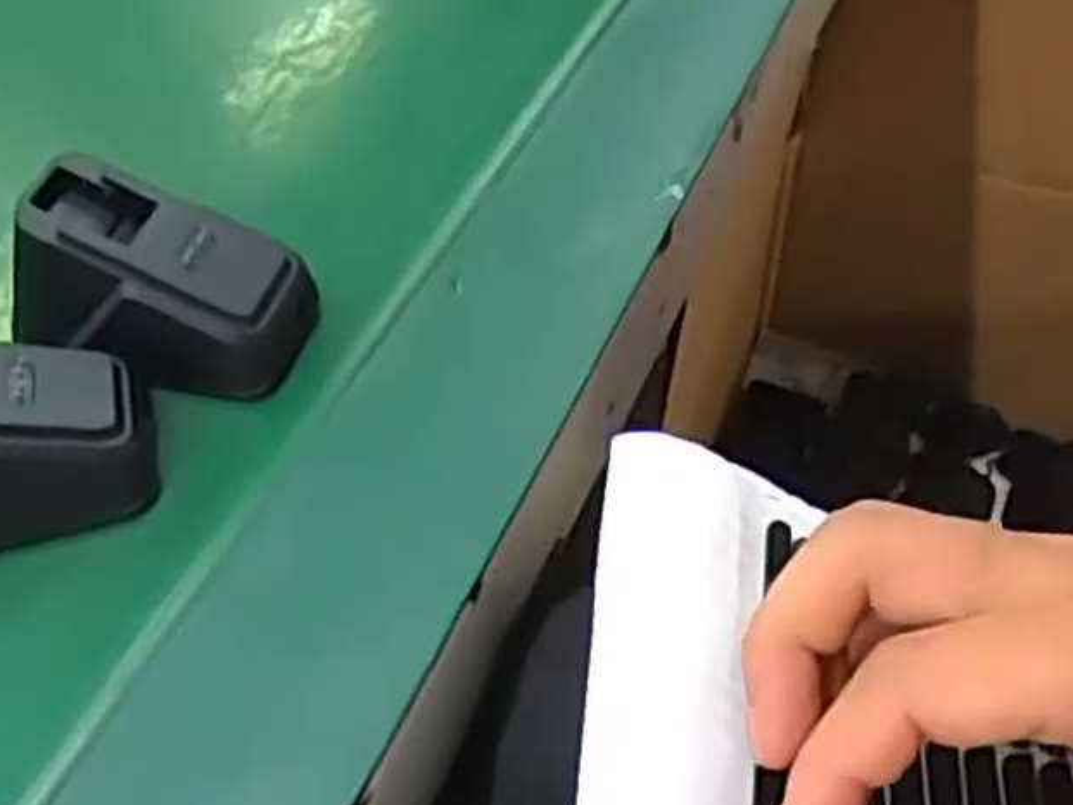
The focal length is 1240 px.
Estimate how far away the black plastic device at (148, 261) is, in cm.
30.2
